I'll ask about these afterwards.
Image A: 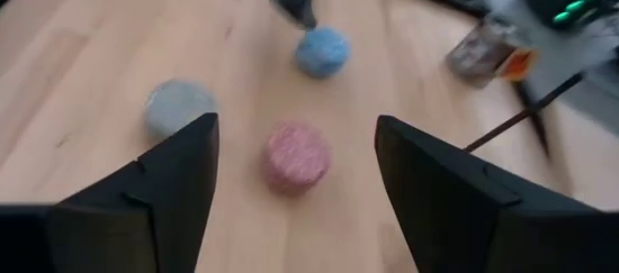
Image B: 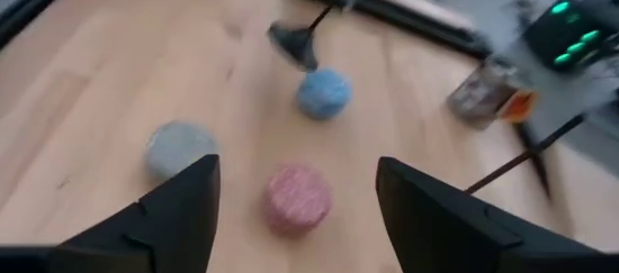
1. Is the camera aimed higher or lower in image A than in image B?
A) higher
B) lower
B
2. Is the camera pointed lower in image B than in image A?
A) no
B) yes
A
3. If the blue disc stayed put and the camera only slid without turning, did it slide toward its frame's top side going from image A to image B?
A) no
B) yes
B
